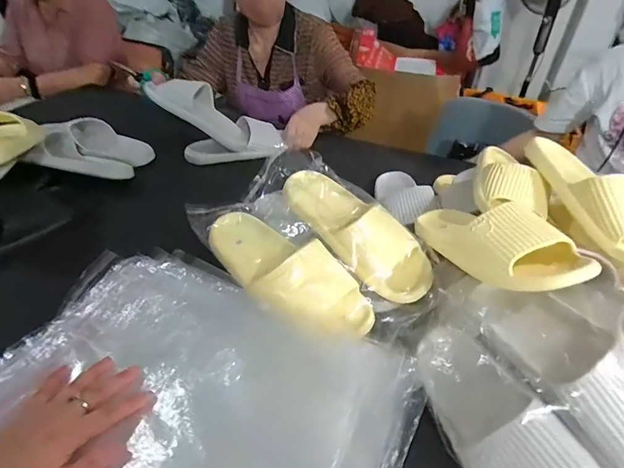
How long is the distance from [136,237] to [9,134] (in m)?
0.337

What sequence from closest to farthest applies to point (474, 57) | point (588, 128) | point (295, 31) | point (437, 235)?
point (437, 235), point (588, 128), point (295, 31), point (474, 57)

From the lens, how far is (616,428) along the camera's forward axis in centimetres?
33.2

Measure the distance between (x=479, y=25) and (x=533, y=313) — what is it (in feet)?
7.865

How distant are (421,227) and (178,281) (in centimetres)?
36.7

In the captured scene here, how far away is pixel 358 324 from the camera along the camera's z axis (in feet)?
1.671

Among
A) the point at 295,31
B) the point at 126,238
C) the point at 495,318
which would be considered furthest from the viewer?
the point at 295,31

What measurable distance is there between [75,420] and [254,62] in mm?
1050

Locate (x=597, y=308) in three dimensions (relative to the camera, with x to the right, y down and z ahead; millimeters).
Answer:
(307, 80, 429)

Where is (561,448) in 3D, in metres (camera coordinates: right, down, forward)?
(0.208, 0.179, 0.333)

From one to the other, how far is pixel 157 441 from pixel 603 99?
1.136m

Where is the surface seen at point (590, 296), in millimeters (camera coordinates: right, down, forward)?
(312, 69, 446)

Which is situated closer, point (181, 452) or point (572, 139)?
point (181, 452)

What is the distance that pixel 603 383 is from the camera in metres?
0.348

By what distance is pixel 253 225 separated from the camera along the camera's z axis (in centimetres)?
58.0

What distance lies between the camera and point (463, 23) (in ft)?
8.004

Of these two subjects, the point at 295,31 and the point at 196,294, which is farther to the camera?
the point at 295,31

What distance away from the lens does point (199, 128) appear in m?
0.909

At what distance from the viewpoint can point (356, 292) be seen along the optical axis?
20.53 inches

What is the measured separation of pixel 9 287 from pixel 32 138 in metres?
0.267

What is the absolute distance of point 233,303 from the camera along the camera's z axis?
52.1 cm

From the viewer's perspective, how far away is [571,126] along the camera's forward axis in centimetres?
105.4

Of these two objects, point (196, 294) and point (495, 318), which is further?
point (196, 294)
